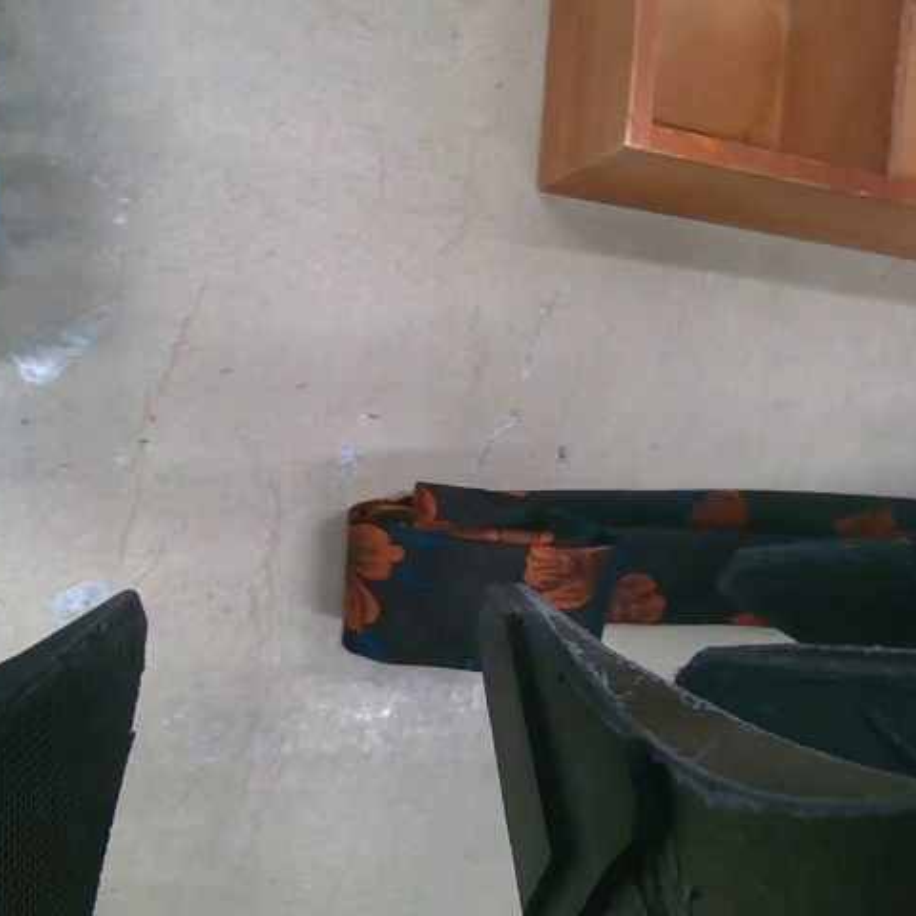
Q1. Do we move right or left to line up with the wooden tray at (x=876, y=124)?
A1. right

